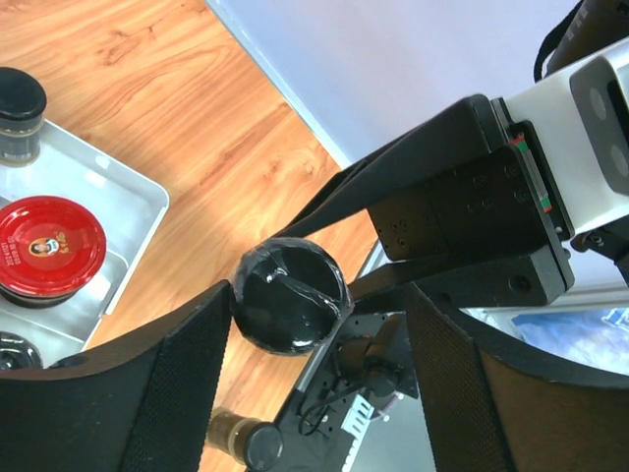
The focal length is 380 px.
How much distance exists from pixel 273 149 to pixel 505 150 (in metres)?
0.440

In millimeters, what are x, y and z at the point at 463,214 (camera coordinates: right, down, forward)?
(61, -10, 165)

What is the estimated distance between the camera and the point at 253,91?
1.791 ft

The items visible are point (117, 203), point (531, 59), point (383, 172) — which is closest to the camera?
point (383, 172)

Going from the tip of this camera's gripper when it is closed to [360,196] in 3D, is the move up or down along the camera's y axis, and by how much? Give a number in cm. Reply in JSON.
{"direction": "up", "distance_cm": 3.9}

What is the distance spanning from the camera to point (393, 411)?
0.579 m

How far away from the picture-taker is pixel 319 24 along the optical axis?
1.795 feet

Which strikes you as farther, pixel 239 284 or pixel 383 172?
pixel 383 172

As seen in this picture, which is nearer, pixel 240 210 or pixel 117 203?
pixel 117 203

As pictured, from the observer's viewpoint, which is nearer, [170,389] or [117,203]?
[170,389]

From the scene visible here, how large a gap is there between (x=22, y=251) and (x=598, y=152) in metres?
0.299

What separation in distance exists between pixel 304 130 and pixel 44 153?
34.0 centimetres

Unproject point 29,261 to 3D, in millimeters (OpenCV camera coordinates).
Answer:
(-180, 14, 235)

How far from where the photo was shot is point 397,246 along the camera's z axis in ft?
0.683

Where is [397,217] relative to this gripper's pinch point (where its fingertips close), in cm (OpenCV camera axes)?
(4.1, -3.1, 4.9)

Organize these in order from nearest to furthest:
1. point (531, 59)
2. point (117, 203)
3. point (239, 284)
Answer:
point (239, 284), point (117, 203), point (531, 59)

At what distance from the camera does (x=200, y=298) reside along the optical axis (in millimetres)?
122

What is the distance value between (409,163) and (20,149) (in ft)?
1.134

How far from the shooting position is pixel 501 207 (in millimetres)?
149

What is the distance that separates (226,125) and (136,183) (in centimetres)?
15.9

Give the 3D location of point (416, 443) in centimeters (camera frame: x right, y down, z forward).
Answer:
(14.8, 32.0, 59.4)

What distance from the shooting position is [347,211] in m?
0.167

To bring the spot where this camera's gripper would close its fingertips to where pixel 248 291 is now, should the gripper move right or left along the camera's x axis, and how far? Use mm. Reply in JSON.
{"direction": "left", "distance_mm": 23}

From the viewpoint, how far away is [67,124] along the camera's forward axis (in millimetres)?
389

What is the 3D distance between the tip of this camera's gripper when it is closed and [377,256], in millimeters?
493

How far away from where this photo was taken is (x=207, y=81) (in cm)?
50.3

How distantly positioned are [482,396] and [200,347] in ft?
0.239
